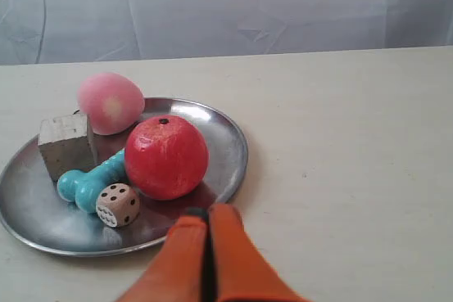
Operator question: is the apple at pixel (x=166, y=157) on the right of the gripper?
Answer: No
How far forward is the apple at pixel (x=166, y=157), measured from the fingertips along where the gripper points in inches? Round it. Leave out the unit.
Answer: 9
